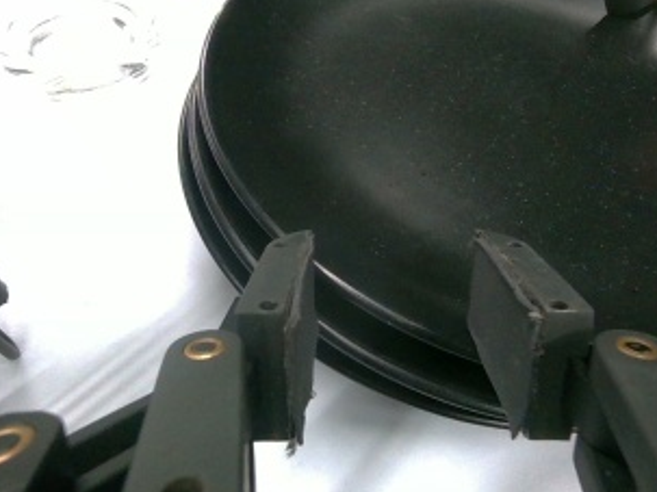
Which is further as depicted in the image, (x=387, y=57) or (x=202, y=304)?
(x=387, y=57)

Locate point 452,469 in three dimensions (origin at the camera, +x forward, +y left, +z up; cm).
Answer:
(13.0, -3.5, -6.3)

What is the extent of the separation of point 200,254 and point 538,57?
156 millimetres

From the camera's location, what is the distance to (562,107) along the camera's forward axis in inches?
6.92

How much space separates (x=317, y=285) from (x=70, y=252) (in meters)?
0.102

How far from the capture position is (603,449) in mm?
62

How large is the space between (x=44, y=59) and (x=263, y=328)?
0.658ft

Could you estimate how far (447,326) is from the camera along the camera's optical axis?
97 mm

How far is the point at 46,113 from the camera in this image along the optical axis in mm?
190

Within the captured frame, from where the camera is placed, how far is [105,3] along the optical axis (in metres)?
0.233

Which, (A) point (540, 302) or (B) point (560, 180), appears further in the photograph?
(B) point (560, 180)

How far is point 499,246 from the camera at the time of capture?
8.6cm

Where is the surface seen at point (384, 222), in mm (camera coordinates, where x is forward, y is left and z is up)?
(130, -16, 7)

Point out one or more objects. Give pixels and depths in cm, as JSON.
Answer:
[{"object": "plates", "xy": [543, 122], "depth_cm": 17.1}]

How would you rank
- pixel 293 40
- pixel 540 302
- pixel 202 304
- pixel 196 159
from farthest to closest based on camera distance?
pixel 293 40, pixel 202 304, pixel 196 159, pixel 540 302

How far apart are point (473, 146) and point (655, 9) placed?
11.5cm

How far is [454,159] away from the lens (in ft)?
0.515

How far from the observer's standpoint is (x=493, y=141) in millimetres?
164
